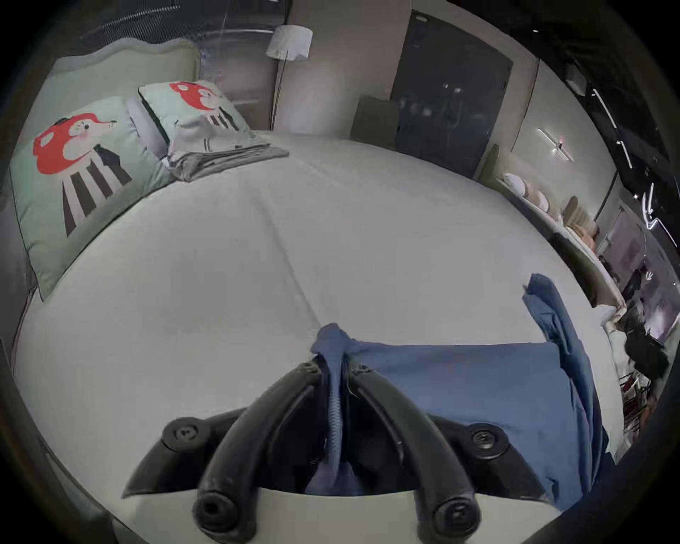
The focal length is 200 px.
### What depth does the camera see the spot at <257, 124> at? [centimeters]
159.8 cm

### Range to the spot at <311, 283>? [centimeters]
20.8 cm

### Identify whichever of the spot at <355, 244> and the spot at <323, 316> lies farther from the camera.
The spot at <355, 244>

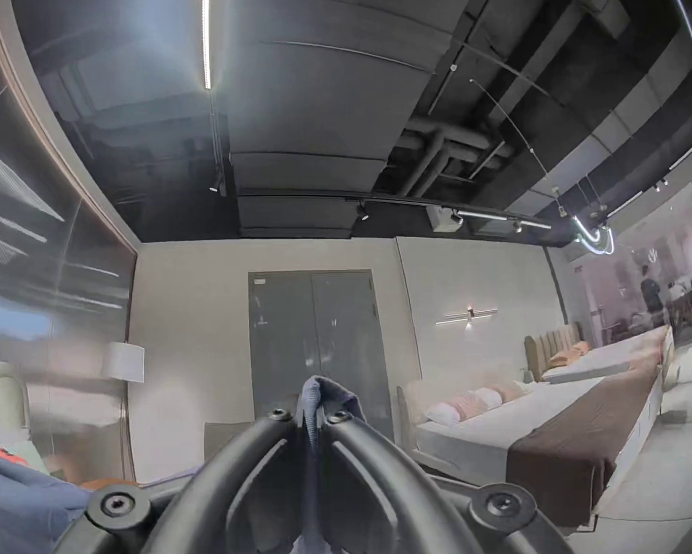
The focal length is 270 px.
### What depth does the camera see the spot at <306, 111> at? [centimeters]
158.0 cm

### Range to the spot at <223, 173>? [centimeters]
182.1 cm

### Identify whichever of the spot at <255, 178> and the spot at <296, 285> lies farther from the camera.
The spot at <296, 285>

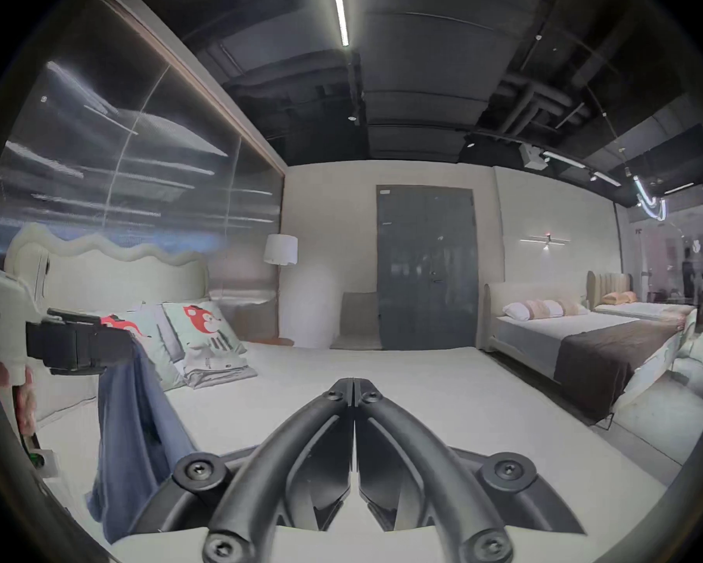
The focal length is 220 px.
### What depth does the camera see the spot at <204, 154> at? [centimeters]
142.2 cm

### Range to the spot at <529, 248>? [centimeters]
259.7 cm

### Identify whichever of the spot at <194, 204> and the spot at <470, 319> lies farther from the camera.
The spot at <470, 319>

